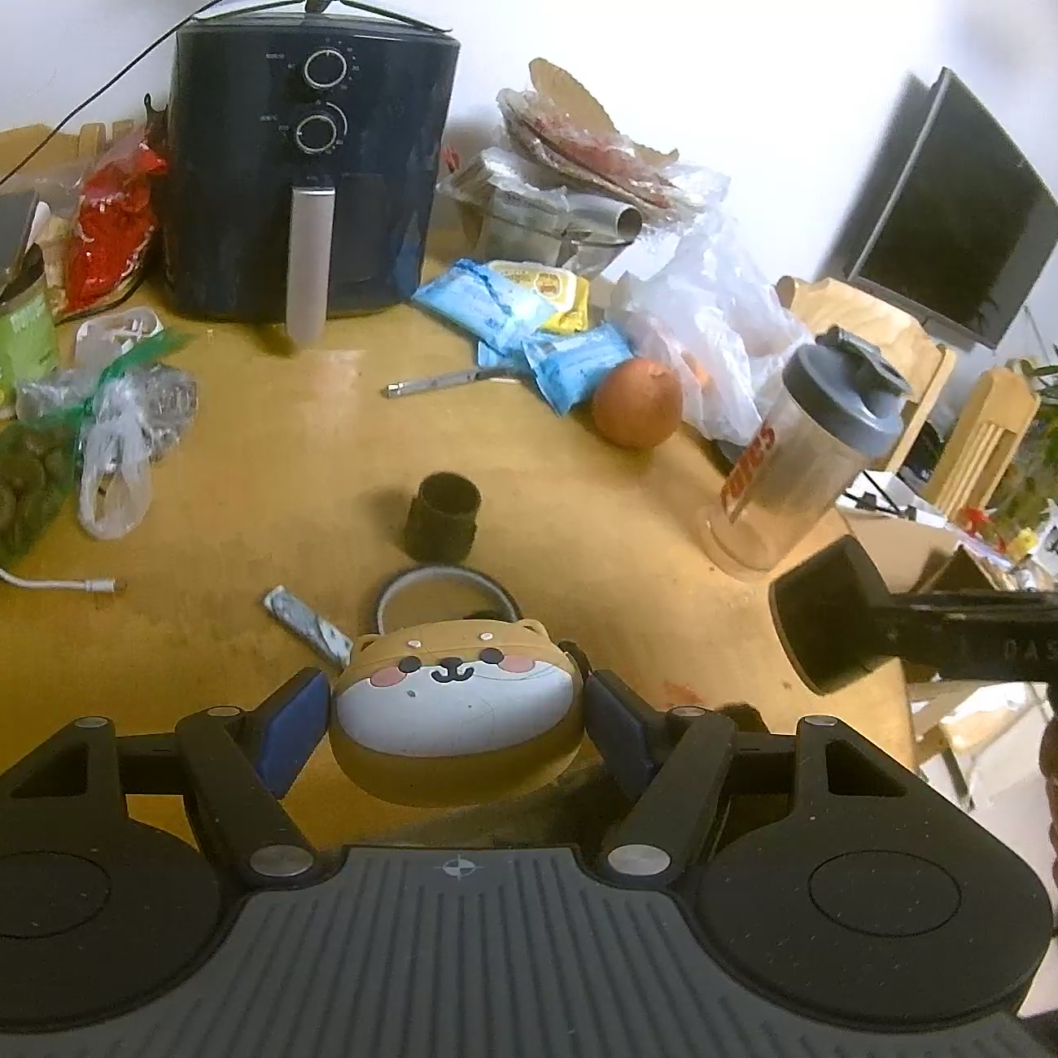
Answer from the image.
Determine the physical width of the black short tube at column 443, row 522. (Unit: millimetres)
Maybe 43 millimetres.
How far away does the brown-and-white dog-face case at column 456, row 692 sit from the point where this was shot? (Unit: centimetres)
It's 13.5 centimetres away.
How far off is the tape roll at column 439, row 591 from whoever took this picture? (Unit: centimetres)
Estimated at 37.3 centimetres.
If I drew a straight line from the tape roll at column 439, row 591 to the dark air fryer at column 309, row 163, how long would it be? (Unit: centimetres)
Straight line: 34.6 centimetres.
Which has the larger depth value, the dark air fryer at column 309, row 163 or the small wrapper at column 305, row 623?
The dark air fryer lies farther out.
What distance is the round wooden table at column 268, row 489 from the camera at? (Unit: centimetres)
39.8 centimetres, roughly.
